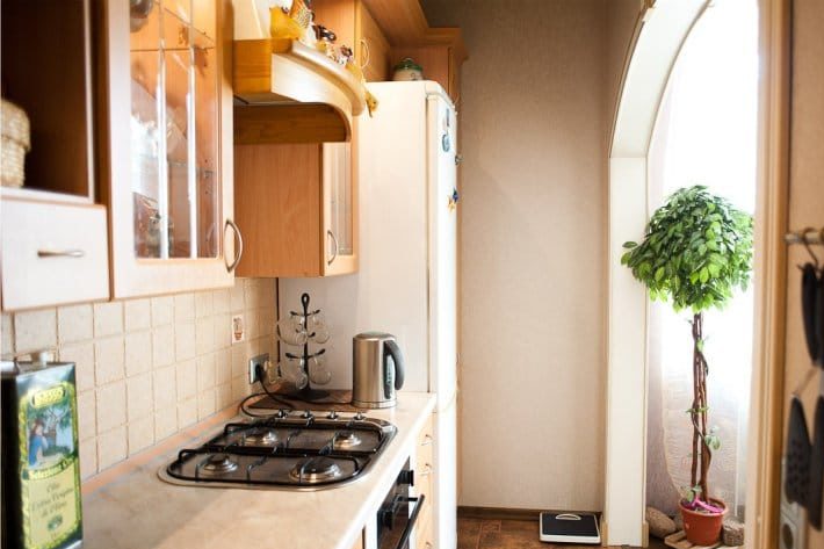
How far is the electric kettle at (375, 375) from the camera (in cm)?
221.9
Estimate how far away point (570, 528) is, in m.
3.318
